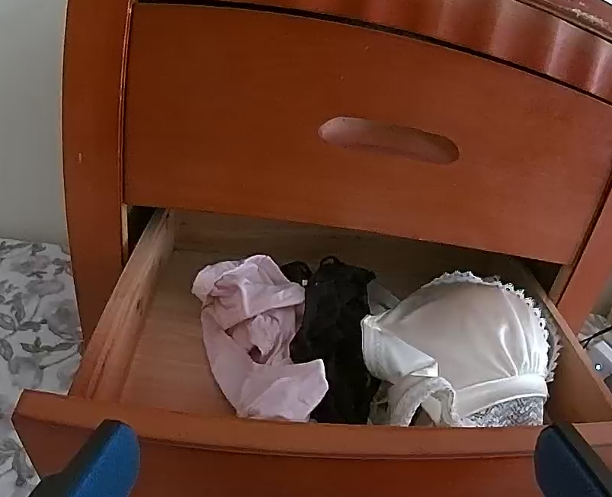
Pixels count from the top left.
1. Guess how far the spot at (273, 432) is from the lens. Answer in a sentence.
The depth of the spot at (273, 432) is 0.181 m.
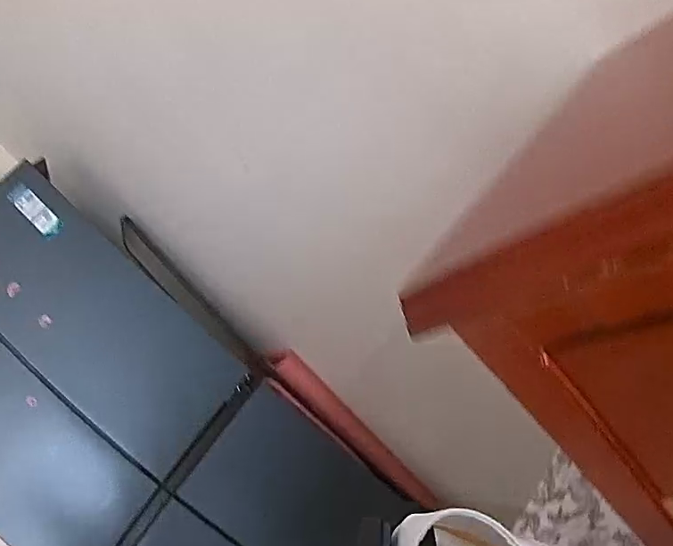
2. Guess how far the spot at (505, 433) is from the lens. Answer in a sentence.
The depth of the spot at (505, 433) is 1.071 m.
